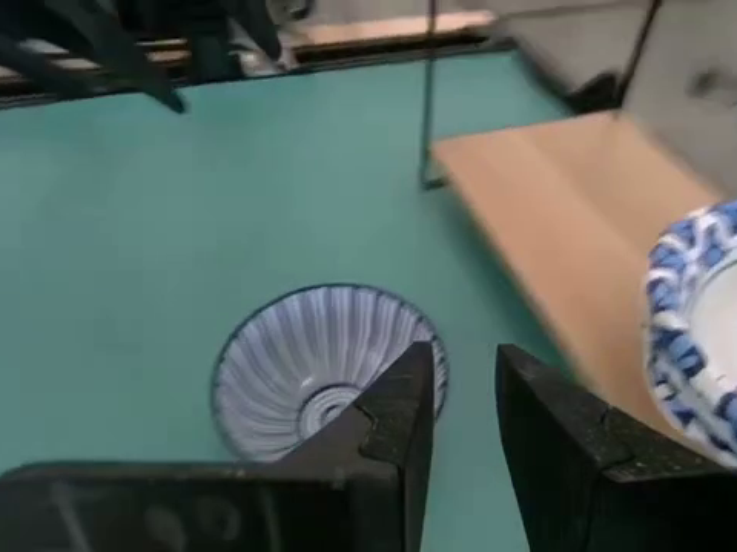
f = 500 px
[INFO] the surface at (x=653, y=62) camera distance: 294.1 cm
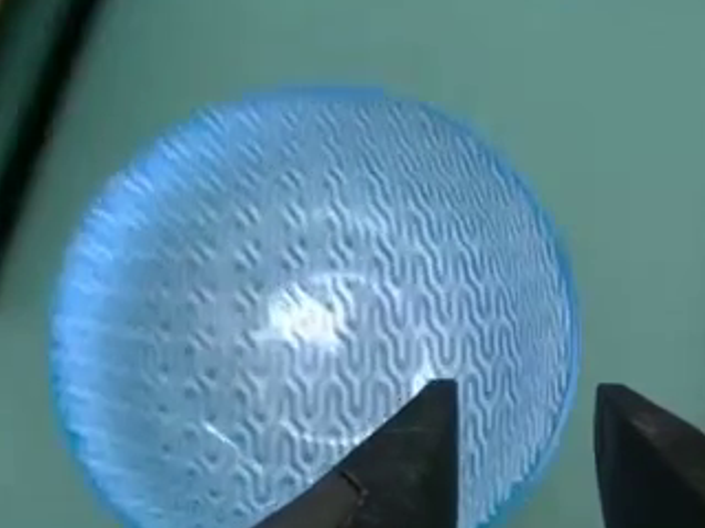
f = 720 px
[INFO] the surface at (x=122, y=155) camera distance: 24.8 cm
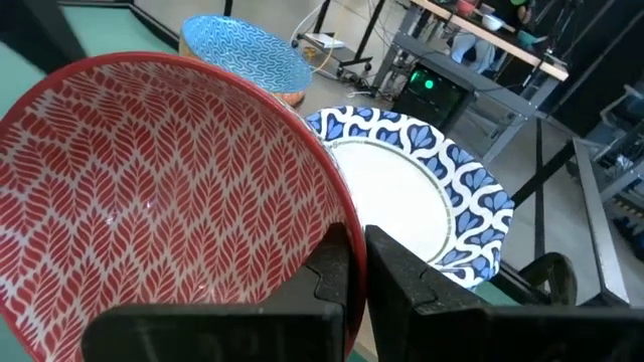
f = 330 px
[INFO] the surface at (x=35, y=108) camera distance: 10.2 cm
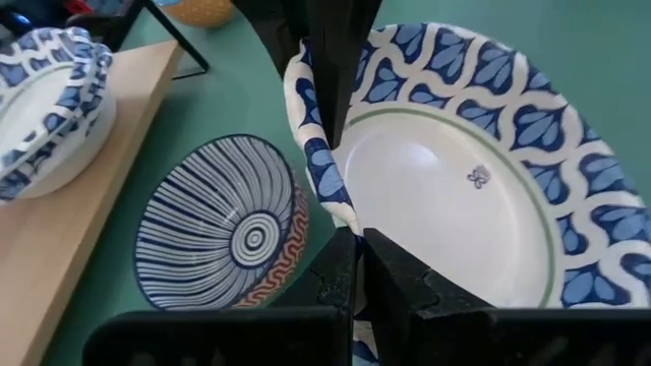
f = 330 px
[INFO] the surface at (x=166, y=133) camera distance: 36.2 cm
